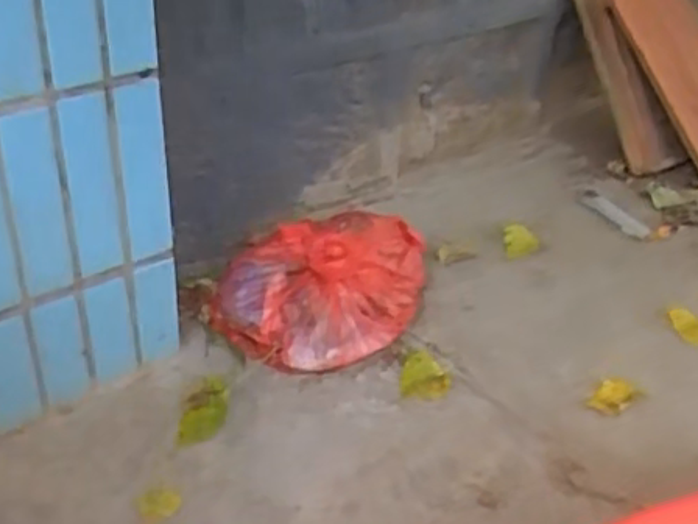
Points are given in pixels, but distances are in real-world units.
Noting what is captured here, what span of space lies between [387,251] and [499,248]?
193 millimetres

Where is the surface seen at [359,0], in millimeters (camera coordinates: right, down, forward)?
(12, -320, 1077)

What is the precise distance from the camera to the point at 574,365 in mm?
1011

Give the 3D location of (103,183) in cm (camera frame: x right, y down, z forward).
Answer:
(-23.7, -7.6, 84.7)

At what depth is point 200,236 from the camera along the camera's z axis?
110.7cm

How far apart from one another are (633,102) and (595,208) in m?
0.182

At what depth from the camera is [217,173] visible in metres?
1.070

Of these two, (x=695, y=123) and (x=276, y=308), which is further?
(x=695, y=123)

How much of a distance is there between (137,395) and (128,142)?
27.6 centimetres

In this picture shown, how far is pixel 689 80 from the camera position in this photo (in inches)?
52.43

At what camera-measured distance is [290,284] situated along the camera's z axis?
100.3 centimetres

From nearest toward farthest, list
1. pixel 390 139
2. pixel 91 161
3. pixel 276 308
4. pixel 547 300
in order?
pixel 91 161 < pixel 276 308 < pixel 547 300 < pixel 390 139

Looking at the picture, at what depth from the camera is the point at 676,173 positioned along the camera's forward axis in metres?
1.340

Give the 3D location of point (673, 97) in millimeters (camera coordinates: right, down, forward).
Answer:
(485, -245, 1316)

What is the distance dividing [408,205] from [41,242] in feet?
1.923

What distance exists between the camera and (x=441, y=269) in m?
1.147

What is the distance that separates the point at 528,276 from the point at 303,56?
40.2cm

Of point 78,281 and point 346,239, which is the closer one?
point 78,281

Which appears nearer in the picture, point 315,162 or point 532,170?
point 315,162

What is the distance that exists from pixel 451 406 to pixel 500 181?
0.464 m

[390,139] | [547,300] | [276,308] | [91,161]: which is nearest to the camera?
[91,161]

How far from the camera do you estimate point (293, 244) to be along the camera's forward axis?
3.370ft

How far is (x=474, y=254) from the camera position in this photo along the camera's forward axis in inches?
45.88
